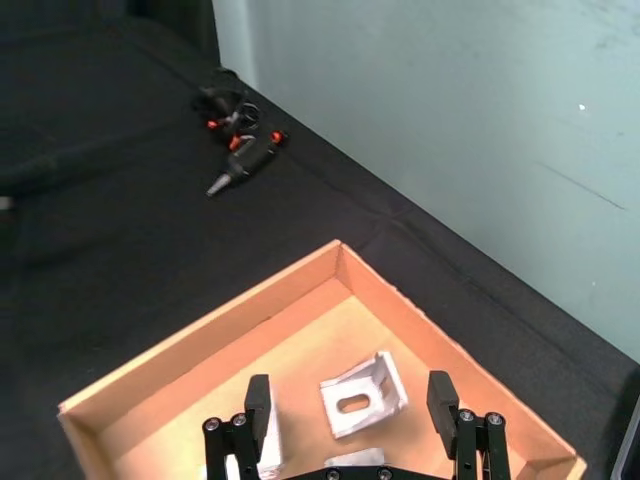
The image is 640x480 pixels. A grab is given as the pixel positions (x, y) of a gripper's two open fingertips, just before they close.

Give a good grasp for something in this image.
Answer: [[323, 376], [424, 408]]

